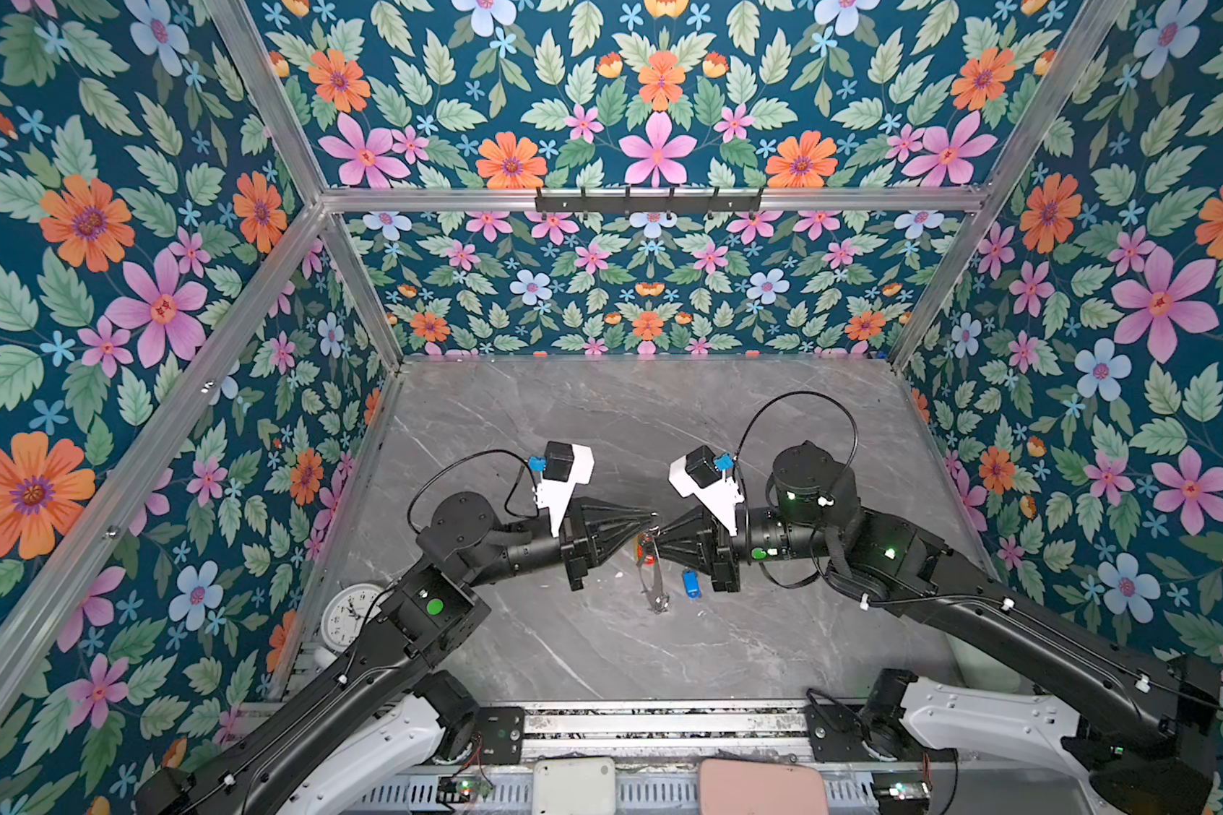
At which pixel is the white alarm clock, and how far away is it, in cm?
(352, 607), 83.6 cm
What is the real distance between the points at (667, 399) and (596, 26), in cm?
67.4
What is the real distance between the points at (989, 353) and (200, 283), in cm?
127.8
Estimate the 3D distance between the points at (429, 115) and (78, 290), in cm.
52.3
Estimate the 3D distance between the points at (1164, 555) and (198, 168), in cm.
135.7
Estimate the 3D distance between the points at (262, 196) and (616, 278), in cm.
62.1
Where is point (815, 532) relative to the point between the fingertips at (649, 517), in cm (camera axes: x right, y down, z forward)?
15.5, -0.1, -7.5
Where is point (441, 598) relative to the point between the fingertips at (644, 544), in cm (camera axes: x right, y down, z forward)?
-20.4, 3.2, -8.3
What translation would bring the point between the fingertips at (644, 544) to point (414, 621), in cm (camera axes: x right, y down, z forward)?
-22.4, 4.8, -9.9
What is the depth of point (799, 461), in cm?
50.8
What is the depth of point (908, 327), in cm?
118.5
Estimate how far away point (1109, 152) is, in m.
0.737
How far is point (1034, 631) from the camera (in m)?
0.437
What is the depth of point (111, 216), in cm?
59.3
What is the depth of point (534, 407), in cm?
114.7
